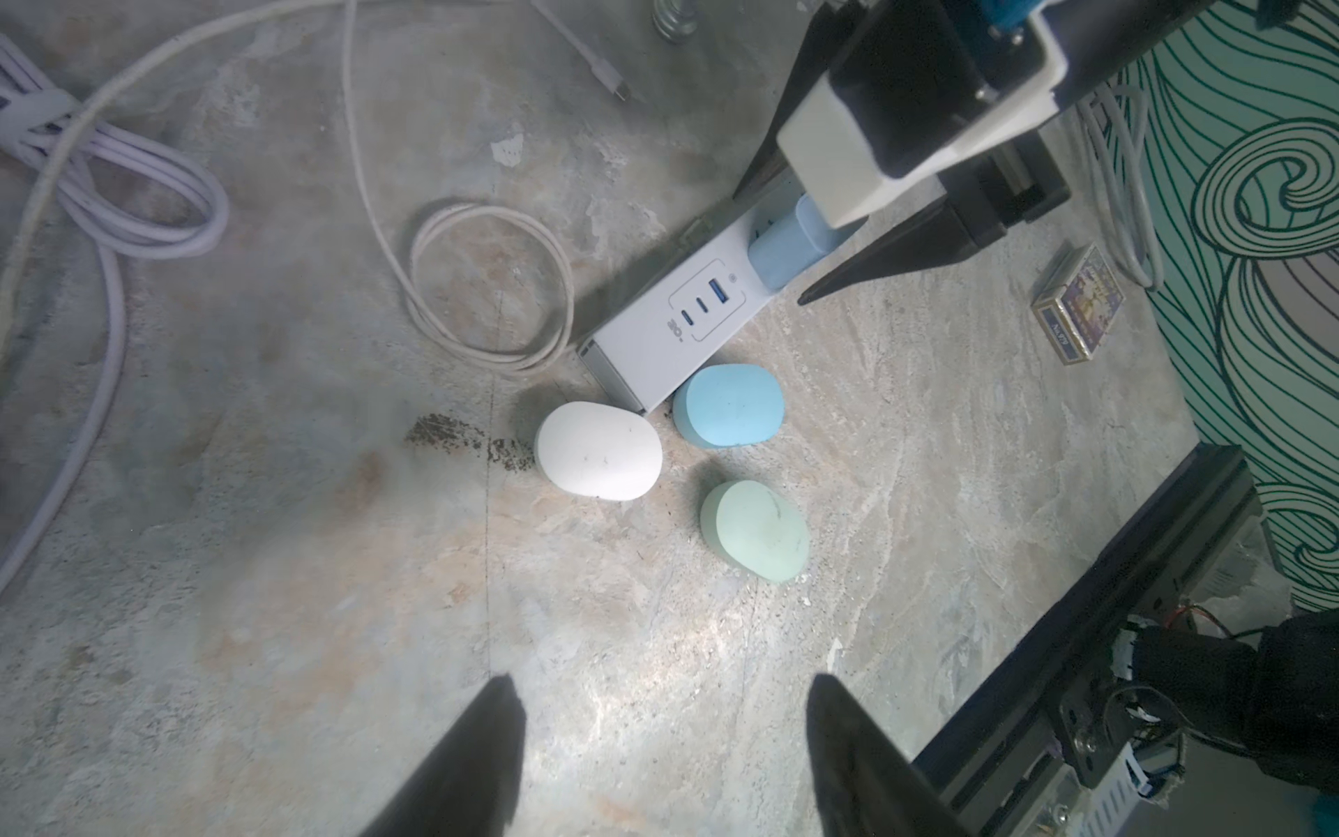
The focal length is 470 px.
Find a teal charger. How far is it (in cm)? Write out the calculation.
Position in the image: (727, 402)
Edge pixels: (673, 412), (783, 398)
Span in pixels = √((783 - 673)² + (412 - 398)²) = 111 px
Real span ≈ 6.1 cm
Depth = focal length × real span / span in pixels = 470 × 6.1 / 111 = 25.8 cm
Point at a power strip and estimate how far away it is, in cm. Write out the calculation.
Position in the image: (653, 344)
Edge pixels: (681, 263), (737, 331)
Span in pixels = √((737 - 681)² + (331 - 263)²) = 88 px
Real span ≈ 4.3 cm
Depth = focal length × real span / span in pixels = 470 × 4.3 / 88 = 23.0 cm
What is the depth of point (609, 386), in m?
0.232
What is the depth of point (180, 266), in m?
0.186
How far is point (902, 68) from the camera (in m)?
0.110
